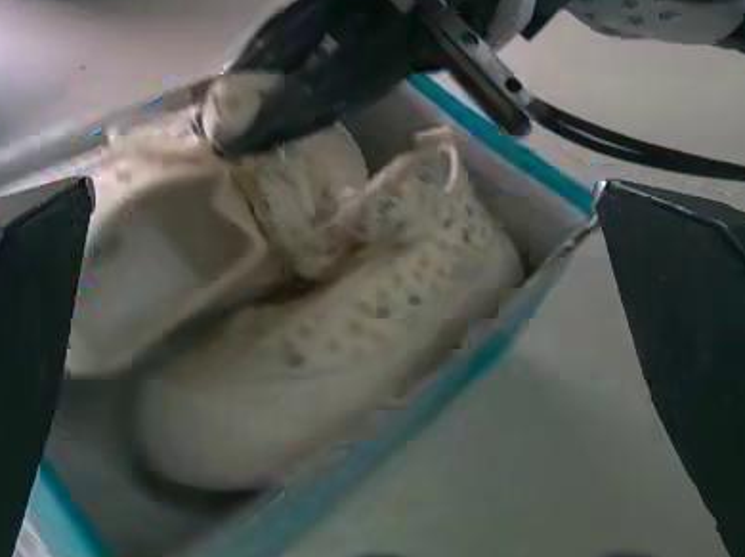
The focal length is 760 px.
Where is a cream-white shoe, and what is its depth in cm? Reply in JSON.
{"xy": [243, 403], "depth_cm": 23.8}
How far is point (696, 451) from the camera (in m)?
0.078
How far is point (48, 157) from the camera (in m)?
0.284
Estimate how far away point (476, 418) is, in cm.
30.5
